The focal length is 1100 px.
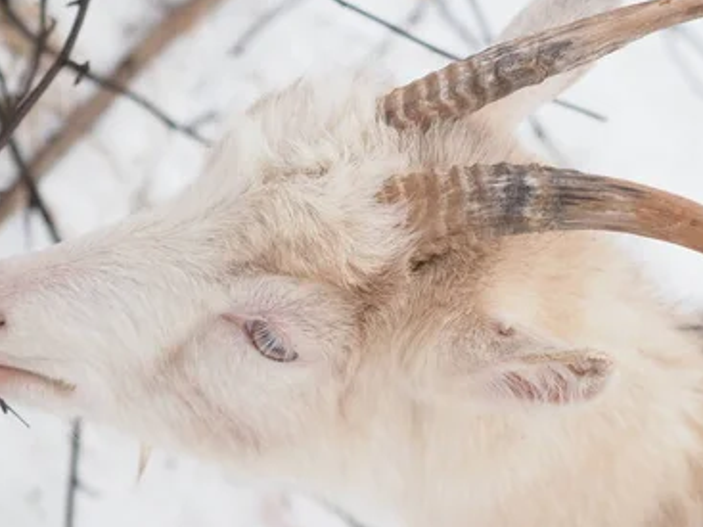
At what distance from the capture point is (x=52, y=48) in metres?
3.75

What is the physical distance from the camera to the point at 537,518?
2175mm

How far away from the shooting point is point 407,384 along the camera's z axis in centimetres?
202

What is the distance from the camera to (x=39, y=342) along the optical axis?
210 cm

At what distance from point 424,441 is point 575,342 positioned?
1.20 ft

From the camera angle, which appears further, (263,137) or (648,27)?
(263,137)

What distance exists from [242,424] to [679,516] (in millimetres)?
904

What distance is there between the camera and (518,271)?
1.94 meters

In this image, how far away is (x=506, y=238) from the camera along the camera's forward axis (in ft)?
6.38

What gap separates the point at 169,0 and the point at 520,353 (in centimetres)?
290

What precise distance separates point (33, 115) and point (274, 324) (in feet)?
7.20

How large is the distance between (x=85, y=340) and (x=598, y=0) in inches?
47.7

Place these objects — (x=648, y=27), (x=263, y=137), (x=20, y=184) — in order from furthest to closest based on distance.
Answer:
(x=20, y=184) > (x=263, y=137) > (x=648, y=27)

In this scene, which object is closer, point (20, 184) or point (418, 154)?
point (418, 154)

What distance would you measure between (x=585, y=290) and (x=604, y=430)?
0.28 metres

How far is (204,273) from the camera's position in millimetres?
2050

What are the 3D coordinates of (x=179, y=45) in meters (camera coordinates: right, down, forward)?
(-0.65, -0.82, 4.24)

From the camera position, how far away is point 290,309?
201 cm

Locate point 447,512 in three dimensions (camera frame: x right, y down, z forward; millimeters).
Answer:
(196, 509, 2230)

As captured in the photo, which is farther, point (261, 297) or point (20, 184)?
point (20, 184)

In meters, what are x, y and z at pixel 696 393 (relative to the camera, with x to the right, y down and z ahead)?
(0.70, 0.26, 2.19)

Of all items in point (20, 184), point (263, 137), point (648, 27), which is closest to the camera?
point (648, 27)

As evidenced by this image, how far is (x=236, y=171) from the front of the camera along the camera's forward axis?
212 cm
